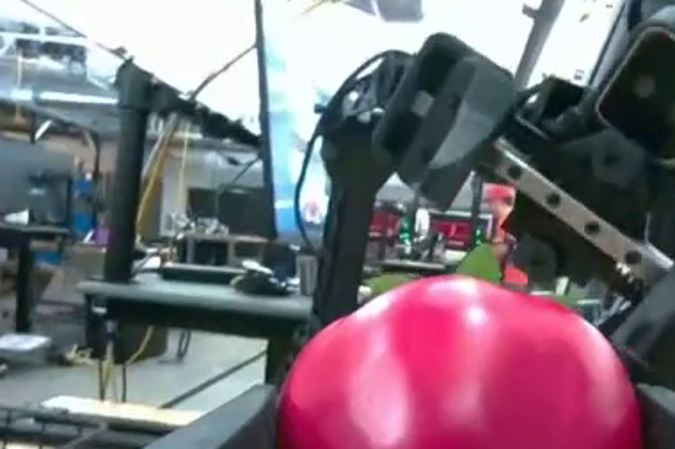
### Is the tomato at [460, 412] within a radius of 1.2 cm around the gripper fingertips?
No

